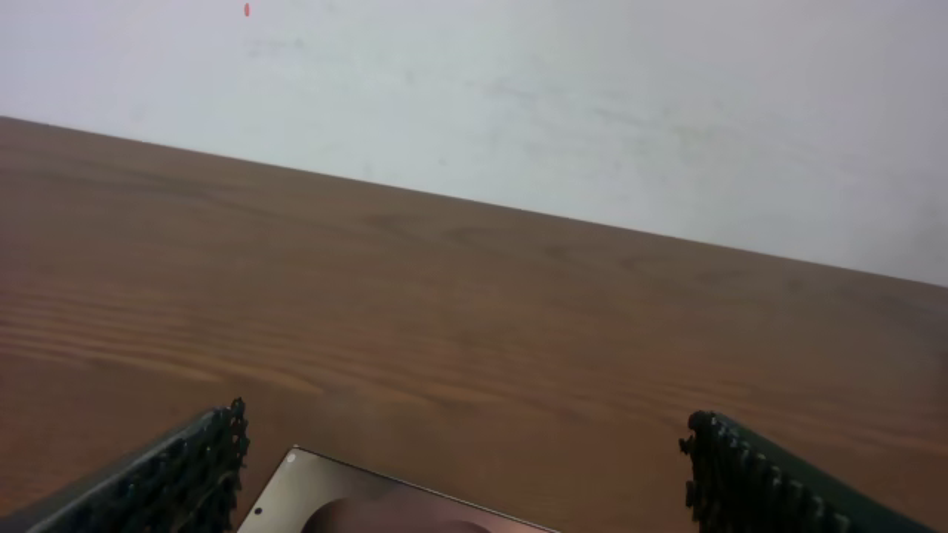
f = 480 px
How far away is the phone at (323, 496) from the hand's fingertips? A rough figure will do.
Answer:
Roughly 0.18m.
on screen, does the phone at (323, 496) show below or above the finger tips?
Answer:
Below.
